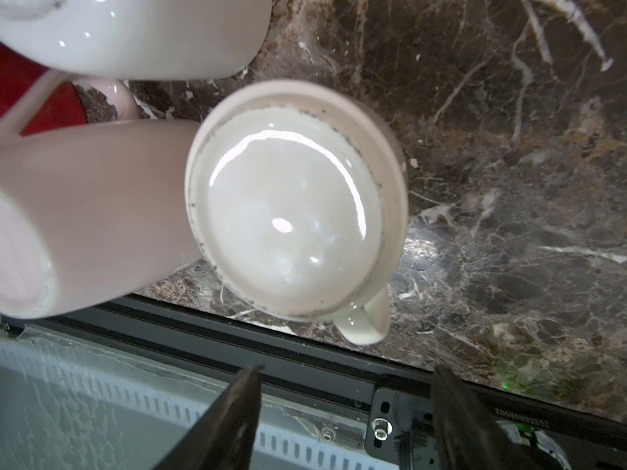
If the handle at (35,97) stays perfectly still, does the gripper have to move to the right to line up with it? (yes/no)

No

which way from the white mug at (70,229) are the jaws in the image, right or left?

Right

In the displayed image, does the white mug at (70,229) lie down or up relative to the handle at (35,97)?

Down

